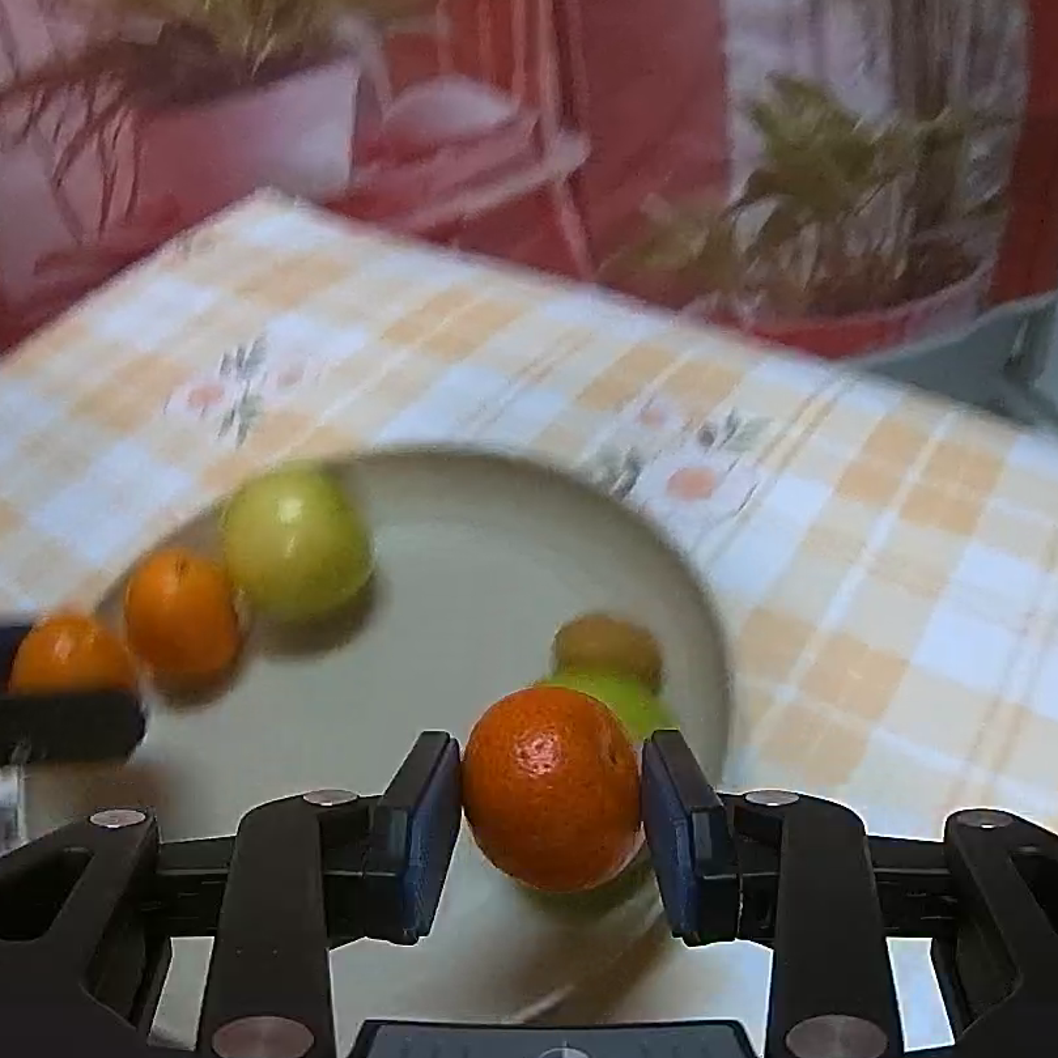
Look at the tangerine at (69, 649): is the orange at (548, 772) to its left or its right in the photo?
right

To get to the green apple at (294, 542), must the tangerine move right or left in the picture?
right

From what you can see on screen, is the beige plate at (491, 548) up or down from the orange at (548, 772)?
up

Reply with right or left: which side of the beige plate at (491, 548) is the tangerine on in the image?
left

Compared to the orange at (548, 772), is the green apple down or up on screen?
up

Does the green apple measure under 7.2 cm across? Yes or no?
yes

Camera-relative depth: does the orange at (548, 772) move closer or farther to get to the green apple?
farther

